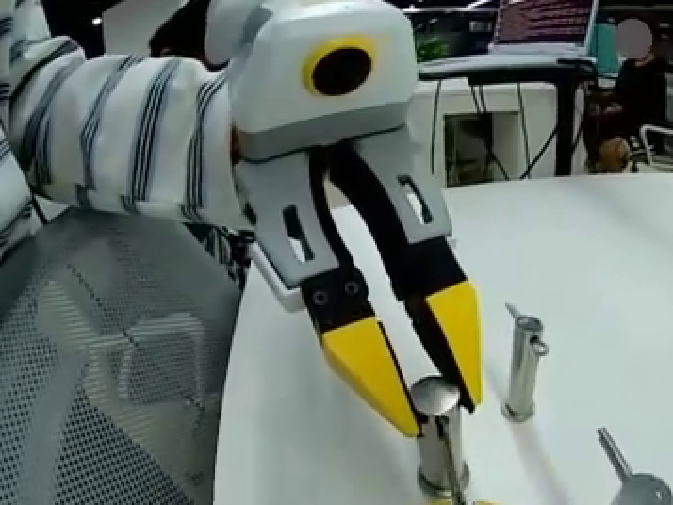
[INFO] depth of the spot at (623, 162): 1675 millimeters
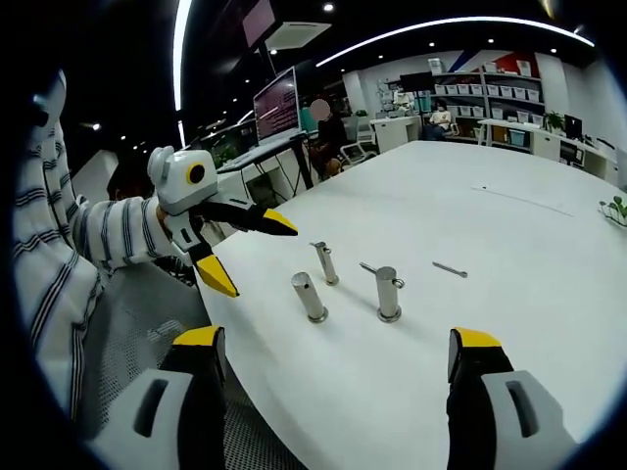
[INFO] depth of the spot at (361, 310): 230 millimeters
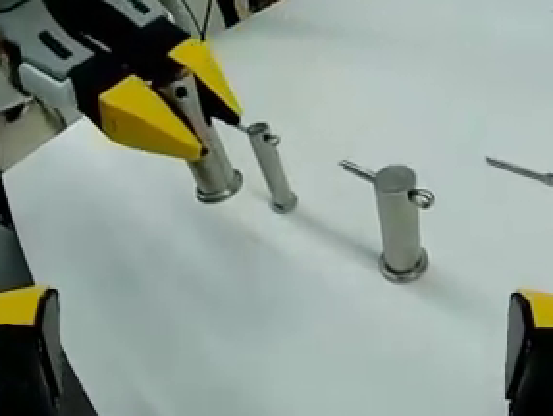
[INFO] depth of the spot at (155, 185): 337 millimeters
